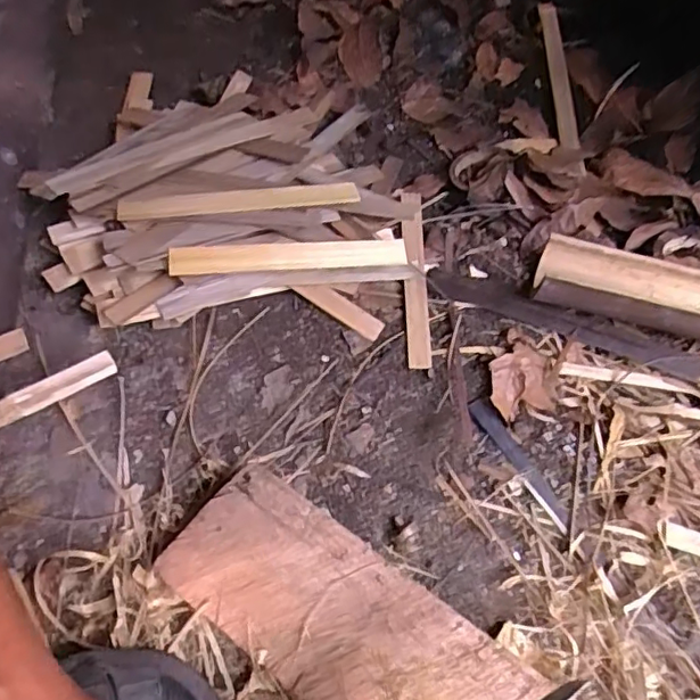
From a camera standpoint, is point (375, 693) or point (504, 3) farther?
point (504, 3)

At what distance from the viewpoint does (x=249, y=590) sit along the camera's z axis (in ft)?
1.734

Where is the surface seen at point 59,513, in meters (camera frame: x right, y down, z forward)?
(-0.261, 0.147, 0.593)

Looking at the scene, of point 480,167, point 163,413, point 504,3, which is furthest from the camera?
point 504,3

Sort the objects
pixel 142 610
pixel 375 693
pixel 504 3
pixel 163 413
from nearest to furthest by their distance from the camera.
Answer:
pixel 375 693 → pixel 142 610 → pixel 163 413 → pixel 504 3

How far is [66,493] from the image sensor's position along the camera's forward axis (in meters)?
0.604

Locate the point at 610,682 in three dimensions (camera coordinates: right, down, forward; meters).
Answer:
(0.205, 0.261, 0.519)

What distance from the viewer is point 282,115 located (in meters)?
0.749

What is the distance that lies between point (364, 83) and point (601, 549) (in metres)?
0.612

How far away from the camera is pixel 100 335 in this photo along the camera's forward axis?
2.173 feet

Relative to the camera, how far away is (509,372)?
618 mm

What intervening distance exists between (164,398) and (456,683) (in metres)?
0.360

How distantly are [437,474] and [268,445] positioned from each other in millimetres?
158

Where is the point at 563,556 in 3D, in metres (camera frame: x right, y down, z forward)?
(0.182, 0.175, 0.561)

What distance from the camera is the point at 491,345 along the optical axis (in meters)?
0.645

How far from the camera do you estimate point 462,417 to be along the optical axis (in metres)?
0.618

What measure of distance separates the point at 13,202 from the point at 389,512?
46.4cm

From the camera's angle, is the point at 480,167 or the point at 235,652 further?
the point at 480,167

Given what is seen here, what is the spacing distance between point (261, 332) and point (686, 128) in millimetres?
581

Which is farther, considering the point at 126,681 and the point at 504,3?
the point at 504,3

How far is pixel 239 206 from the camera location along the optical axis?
0.652 m

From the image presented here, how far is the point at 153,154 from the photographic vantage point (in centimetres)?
67.4

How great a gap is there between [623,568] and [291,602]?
0.278 meters
